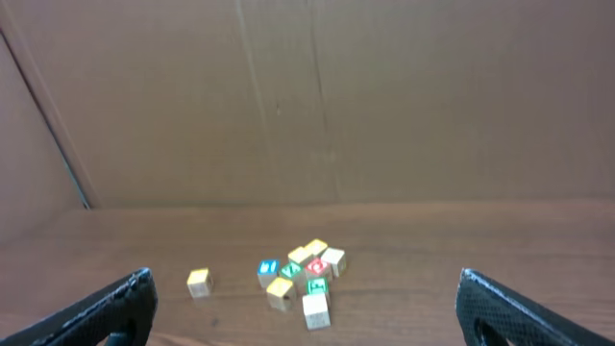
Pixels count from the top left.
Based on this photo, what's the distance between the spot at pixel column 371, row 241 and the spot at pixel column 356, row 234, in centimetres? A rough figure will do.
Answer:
approx. 4 centimetres
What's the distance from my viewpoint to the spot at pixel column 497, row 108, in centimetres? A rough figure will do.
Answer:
approx. 54 centimetres
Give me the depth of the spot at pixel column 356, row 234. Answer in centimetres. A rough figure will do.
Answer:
approx. 59 centimetres
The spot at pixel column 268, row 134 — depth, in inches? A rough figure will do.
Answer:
approx. 28 inches
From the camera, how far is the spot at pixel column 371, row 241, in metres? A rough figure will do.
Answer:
approx. 0.56 metres
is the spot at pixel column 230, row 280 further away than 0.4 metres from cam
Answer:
yes
